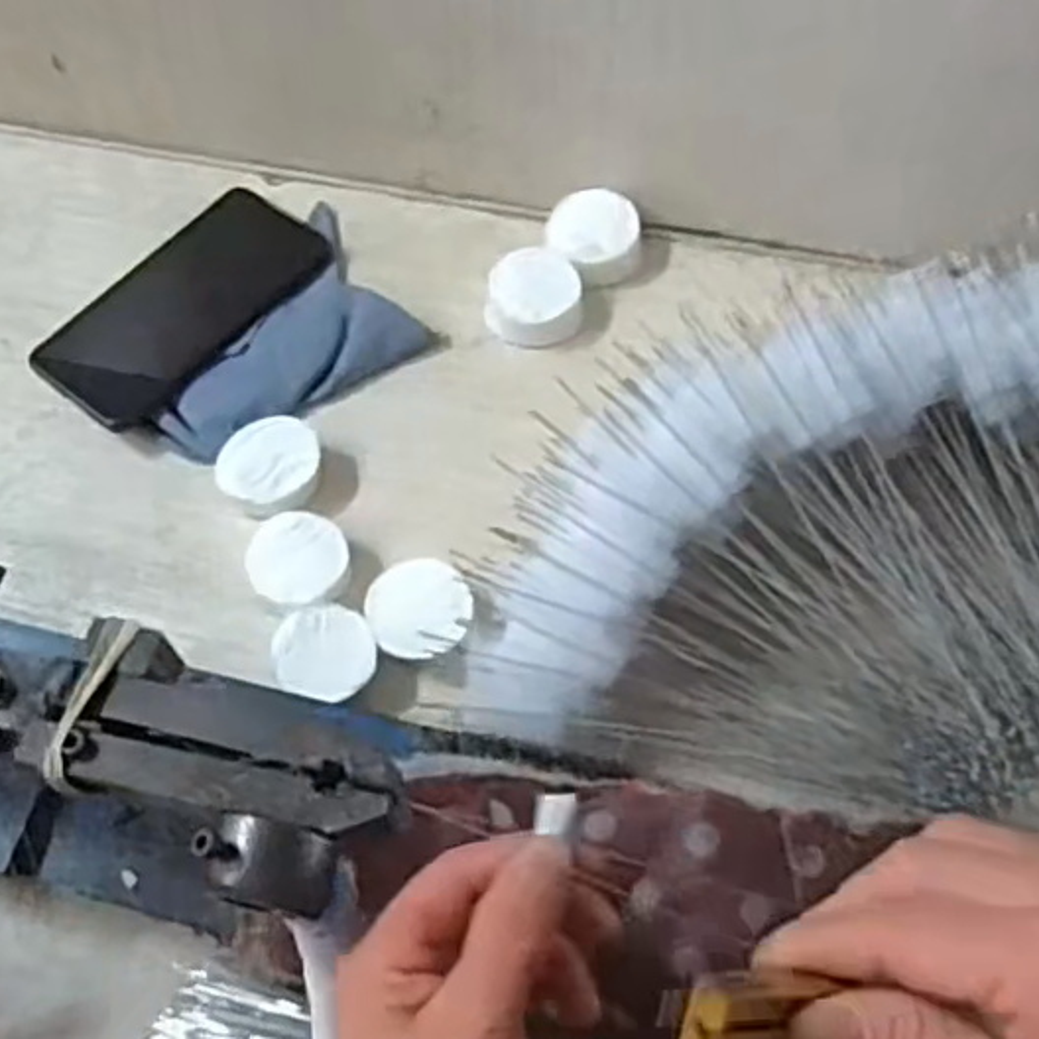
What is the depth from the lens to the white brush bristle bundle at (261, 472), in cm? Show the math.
Edge pixels: (213, 466), (320, 466)
True span parallel to the image plane ~ 5.3 cm
Span in the image = 320 - 213 = 107 px
Focal length ~ 1110 px
Distance from the camera = focal length * true span / span in the image = 1110 * 5.3 / 107 = 55.0 cm
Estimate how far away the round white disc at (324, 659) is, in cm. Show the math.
Edge pixels: (270, 653), (378, 653)
True span parallel to the image plane ~ 4.9 cm
Span in the image = 378 - 270 = 108 px
Distance from the camera = focal length * true span / span in the image = 1110 * 4.9 / 108 = 50.4 cm
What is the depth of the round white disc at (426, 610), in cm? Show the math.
Edge pixels: (363, 609), (474, 609)
True span parallel to the image plane ~ 5.0 cm
Span in the image = 474 - 363 = 111 px
Distance from the camera = focal length * true span / span in the image = 1110 * 5.0 / 111 = 50.0 cm
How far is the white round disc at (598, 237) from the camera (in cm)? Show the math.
Edge pixels: (592, 188), (592, 287)
True span parallel to the image plane ~ 5.3 cm
Span in the image = 287 - 188 = 99 px
Distance from the camera = focal length * true span / span in the image = 1110 * 5.3 / 99 = 59.4 cm
